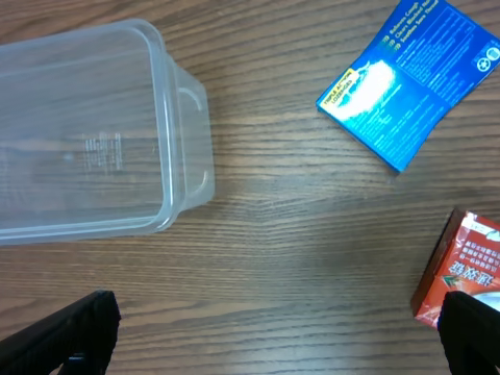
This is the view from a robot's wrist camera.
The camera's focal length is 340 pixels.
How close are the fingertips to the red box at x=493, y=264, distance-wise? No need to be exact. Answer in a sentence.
The separation between the fingertips and the red box measures 20 centimetres.
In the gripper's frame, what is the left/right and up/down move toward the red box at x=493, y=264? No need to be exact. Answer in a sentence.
The alignment correction needed for the red box at x=493, y=264 in the gripper frame is 15 centimetres right and 7 centimetres down.
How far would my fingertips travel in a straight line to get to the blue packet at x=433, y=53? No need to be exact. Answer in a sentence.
From the fingertips, the distance to the blue packet comes to 22 centimetres.
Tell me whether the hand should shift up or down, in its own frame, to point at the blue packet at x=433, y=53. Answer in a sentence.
For pointing at the blue packet at x=433, y=53, the required vertical shift in the gripper frame is up.
